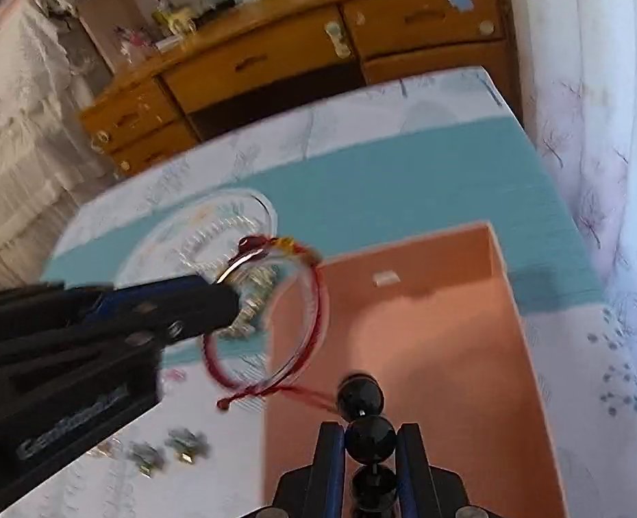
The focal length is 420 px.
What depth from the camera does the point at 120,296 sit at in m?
0.146

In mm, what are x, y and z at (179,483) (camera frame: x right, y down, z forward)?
(-99, 146, 243)

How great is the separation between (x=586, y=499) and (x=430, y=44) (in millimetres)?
953

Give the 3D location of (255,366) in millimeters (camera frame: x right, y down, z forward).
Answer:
(-45, 74, 285)

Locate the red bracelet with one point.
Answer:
(281, 318)

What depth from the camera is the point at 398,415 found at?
0.718ft

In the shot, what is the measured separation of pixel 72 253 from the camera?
565 millimetres

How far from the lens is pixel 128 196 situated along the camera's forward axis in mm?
594

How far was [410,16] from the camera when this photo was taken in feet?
2.689

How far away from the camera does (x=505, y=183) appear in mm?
314

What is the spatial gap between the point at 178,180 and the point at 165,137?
0.735 meters

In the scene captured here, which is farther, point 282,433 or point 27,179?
point 27,179

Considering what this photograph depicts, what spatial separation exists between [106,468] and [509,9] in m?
1.049

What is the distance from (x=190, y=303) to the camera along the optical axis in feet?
0.509

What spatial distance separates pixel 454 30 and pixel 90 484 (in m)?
1.016

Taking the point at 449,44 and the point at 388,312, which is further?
the point at 449,44

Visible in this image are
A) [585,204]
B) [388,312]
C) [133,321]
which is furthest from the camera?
[585,204]

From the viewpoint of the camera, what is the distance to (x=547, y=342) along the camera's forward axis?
0.214 meters

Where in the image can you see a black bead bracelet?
(370, 438)
